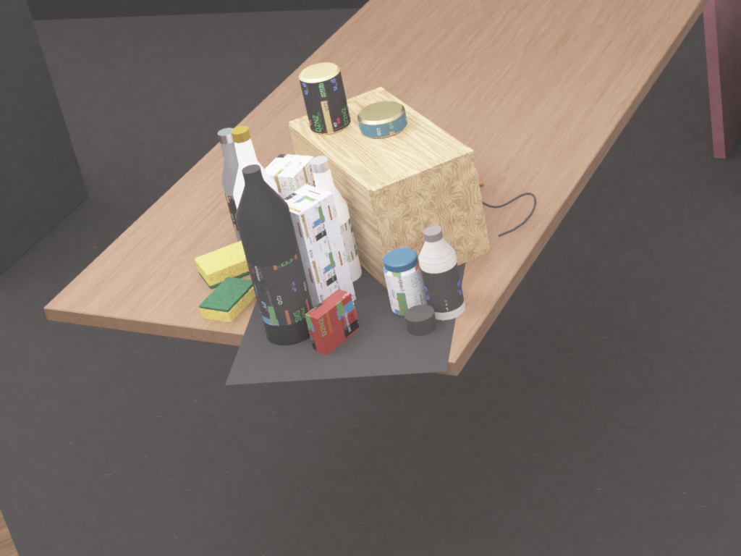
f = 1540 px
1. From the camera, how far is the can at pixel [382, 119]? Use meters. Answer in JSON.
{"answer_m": 2.67}
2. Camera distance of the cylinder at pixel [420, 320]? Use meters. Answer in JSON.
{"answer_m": 2.49}
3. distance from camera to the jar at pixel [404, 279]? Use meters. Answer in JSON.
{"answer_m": 2.52}
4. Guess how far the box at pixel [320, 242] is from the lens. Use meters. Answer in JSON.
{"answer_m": 2.54}
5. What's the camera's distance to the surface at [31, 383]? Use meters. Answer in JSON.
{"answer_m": 4.16}
